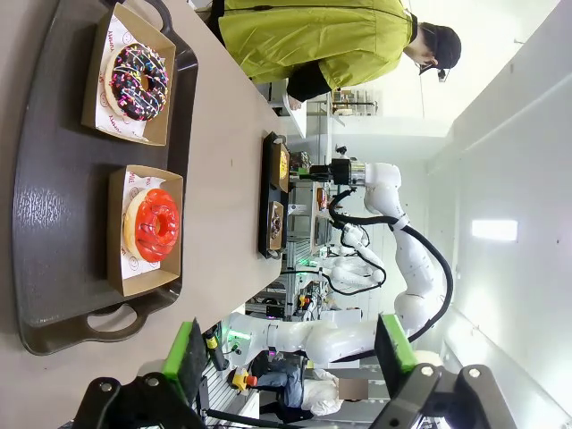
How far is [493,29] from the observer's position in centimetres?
293.9

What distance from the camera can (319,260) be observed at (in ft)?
9.597

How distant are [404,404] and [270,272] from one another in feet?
3.339

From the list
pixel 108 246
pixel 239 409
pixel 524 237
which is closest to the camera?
pixel 108 246

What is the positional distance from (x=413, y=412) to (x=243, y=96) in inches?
30.84

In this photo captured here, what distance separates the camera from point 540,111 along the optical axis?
6.194 feet

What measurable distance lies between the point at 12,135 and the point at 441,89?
470.3 cm

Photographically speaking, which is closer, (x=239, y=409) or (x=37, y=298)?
(x=37, y=298)

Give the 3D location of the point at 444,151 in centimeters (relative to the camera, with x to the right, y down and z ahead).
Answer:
(228.4, -96.8, 420.0)

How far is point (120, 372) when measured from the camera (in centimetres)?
34.8

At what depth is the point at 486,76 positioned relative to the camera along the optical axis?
3.446m

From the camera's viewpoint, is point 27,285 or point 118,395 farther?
point 27,285

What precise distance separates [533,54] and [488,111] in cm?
106.1

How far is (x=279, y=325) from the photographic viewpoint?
1117 mm

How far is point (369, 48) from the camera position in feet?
2.701

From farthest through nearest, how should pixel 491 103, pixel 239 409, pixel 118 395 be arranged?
pixel 491 103 > pixel 239 409 > pixel 118 395

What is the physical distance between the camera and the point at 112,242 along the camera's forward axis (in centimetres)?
32.4

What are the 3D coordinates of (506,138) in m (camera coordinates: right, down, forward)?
(2.099, -0.769, 2.511)

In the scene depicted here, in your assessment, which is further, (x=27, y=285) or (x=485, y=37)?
(x=485, y=37)

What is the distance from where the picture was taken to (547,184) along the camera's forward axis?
186.6cm

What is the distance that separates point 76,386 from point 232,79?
2.164ft

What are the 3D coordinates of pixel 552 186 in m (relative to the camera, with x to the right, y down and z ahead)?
(1.974, -0.241, 1.799)

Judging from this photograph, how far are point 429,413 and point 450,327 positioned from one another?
4251 millimetres
